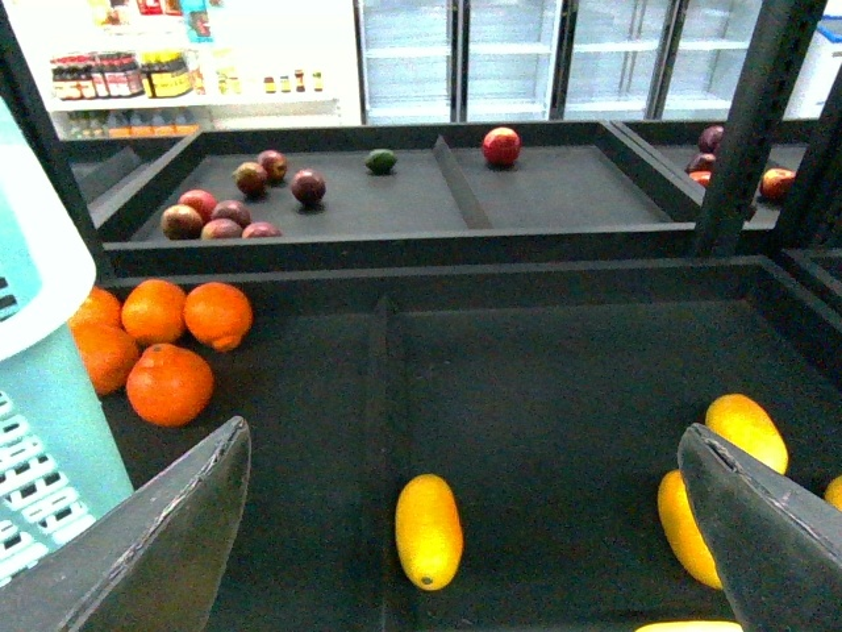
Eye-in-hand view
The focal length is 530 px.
where's the mango from the tool tip, lateral vertical and depth
Reply in plain English.
=> The TCP reaches the mango after a tool-frame translation of 0.2 cm to the left, 32.7 cm down and 23.7 cm forward.
